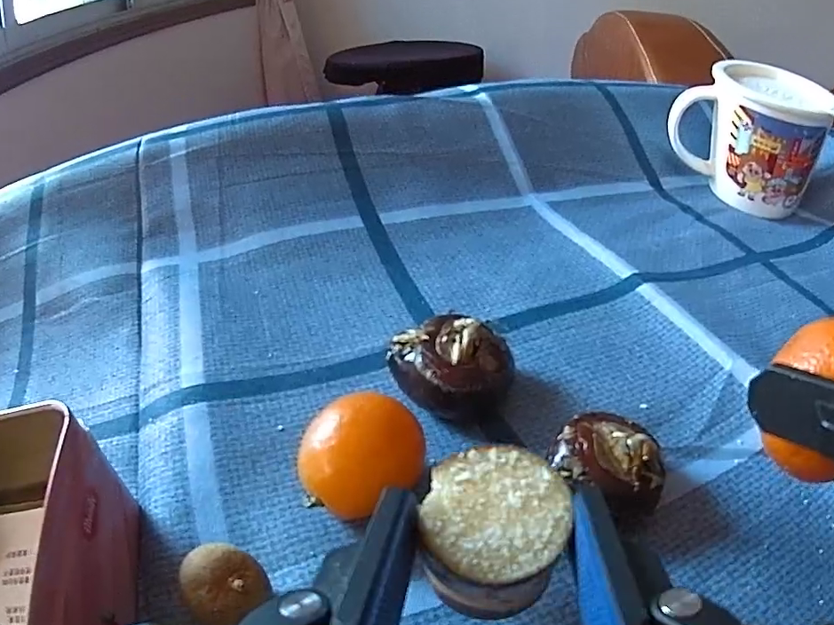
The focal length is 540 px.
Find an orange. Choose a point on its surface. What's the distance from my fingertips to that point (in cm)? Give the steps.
Where the fingertips would meet: at (489, 505), depth ≈ 13.1 cm
Orange: at (365, 443), depth ≈ 15.0 cm
Forward = object depth - fingertip depth = 15.0 - 13.1 = 1.9 cm
Right of the fingertips ≈ -3.5 cm
Down from the fingertips ≈ -1.2 cm
Distance = sqrt(forward^2 + right^2 + down^2) = sqrt(1.9^2 + (-3.5)^2 + (-1.2)^2) = 4.2 cm
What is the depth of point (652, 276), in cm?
26.8
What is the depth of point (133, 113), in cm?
123.1
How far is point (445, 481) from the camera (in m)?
0.118
